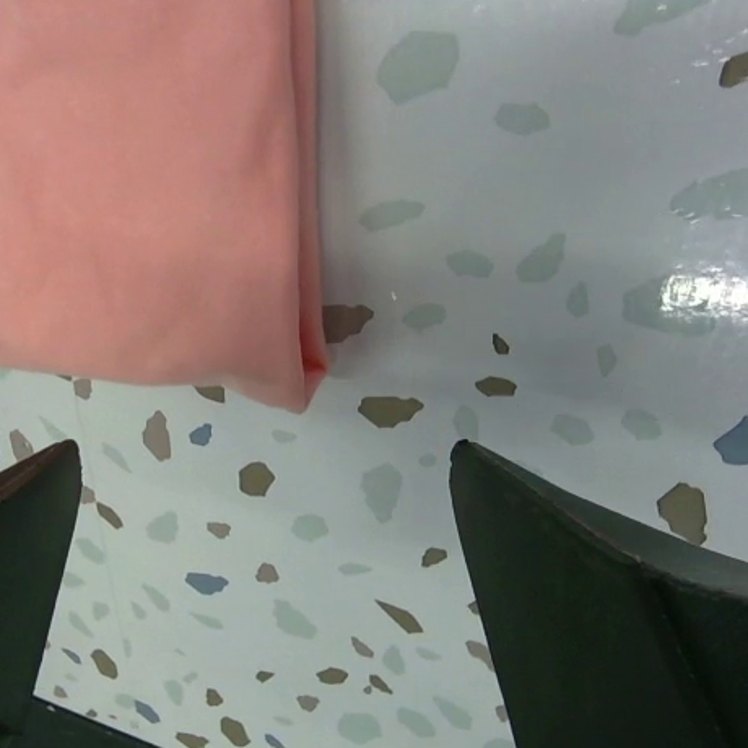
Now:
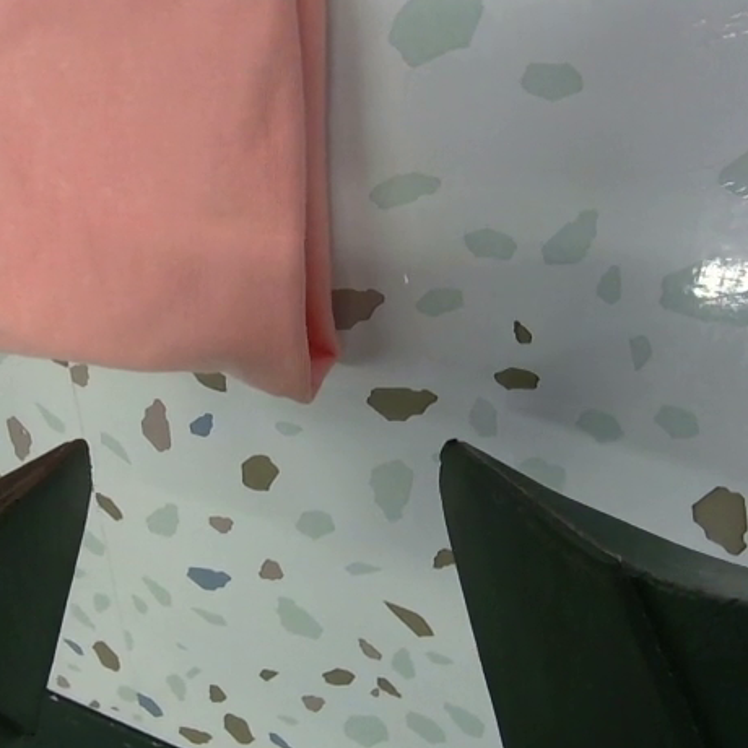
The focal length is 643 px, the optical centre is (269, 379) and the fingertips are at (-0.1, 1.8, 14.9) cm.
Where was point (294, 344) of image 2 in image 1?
[289, 356]
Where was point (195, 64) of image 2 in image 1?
[198, 103]
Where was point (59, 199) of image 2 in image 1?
[67, 224]
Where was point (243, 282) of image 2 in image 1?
[240, 298]
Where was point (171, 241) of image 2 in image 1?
[174, 263]
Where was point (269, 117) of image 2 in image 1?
[265, 152]
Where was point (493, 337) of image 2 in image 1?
[474, 348]
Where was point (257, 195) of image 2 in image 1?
[254, 220]
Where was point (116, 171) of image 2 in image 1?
[122, 199]
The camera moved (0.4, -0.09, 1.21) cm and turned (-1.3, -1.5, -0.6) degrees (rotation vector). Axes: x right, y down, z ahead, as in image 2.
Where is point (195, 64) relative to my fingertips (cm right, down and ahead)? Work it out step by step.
In image 1: (198, 103)
Lens distortion: small
Corrected for the turn = (198, 103) rotated by (1.3, 1.5, 0.6) degrees = (217, 86)
Disparity in x = 217 - 195 = 22 px
Pixels from centre = 217 - 269 = -52 px
Depth = (focal length * move right - pixels from centre * move ahead) / disparity = (643 * 0.4 - (-52) * 1.21) / 22 = (257.2 - (-62.92)) / 22 = 320.12 / 22 = 14.6 cm
Right of the camera = (x - centre x) * depth / focal length = (195 - 269) * 14.6 / 643 = -1.7 cm
Down from the camera = (y - centre y) * depth / focal length = (64 - 379) * 14.6 / 643 = -7.2 cm
From the fingertips = (right, down, depth) - fingertips = (-1.7, -7.2, 14.6) - (-0.1, 1.8, 14.9) = (-1.6, -9.0, -0.3) cm
Is that point where the fingertips would close? no
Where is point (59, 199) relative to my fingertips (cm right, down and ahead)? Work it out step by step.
In image 1: (67, 224)
Lens distortion: small
Corrected for the turn = (67, 224) rotated by (1.3, 1.5, 0.6) degrees = (86, 208)
Disparity in x = 86 - 59 = 27 px
Pixels from centre = 86 - 269 = -183 px
Depth = (focal length * move right - pixels from centre * move ahead) / disparity = (643 * 0.4 - (-183) * 1.21) / 27 = (257.2 - (-221.43)) / 27 = 478.63 / 27 = 17.7 cm
Right of the camera = (x - centre x) * depth / focal length = (59 - 269) * 17.7 / 643 = -5.8 cm
Down from the camera = (y - centre y) * depth / focal length = (199 - 379) * 17.7 / 643 = -5.0 cm
From the fingertips = (right, down, depth) - fingertips = (-5.8, -5.0, 17.7) - (-0.1, 1.8, 14.9) = (-5.7, -6.8, 2.8) cm
Is that point where the fingertips would close? no
